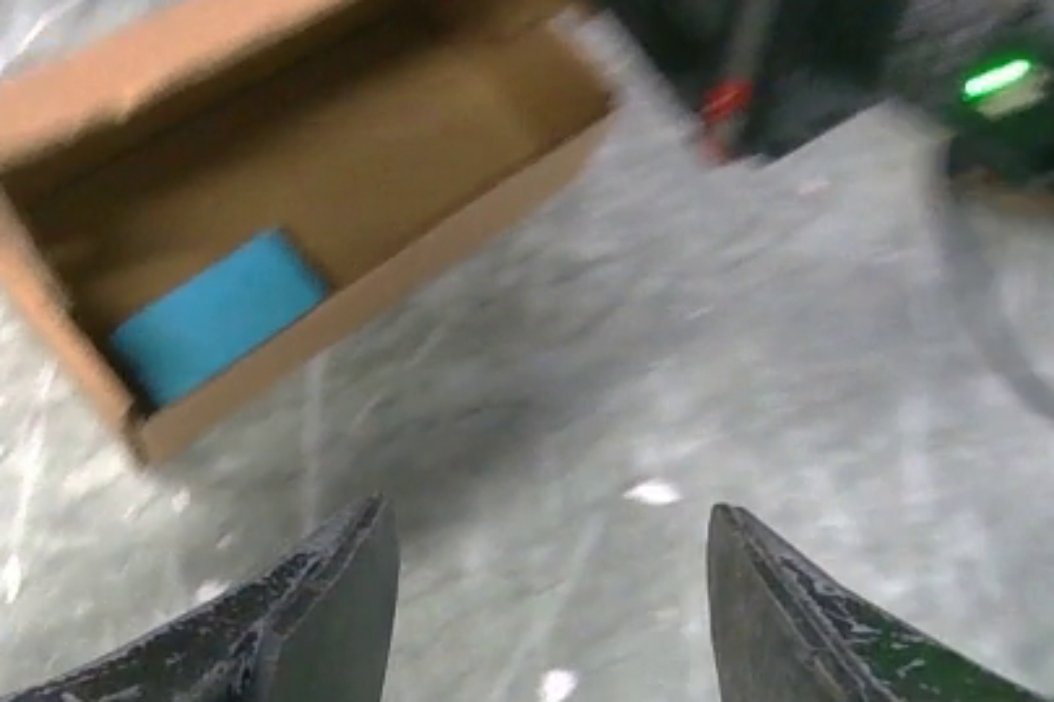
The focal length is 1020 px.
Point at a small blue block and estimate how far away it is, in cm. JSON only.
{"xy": [186, 339], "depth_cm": 28.8}
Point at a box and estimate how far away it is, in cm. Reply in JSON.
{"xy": [376, 100], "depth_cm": 35.6}
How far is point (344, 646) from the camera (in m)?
0.117
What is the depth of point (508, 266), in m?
0.352
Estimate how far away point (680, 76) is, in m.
0.248
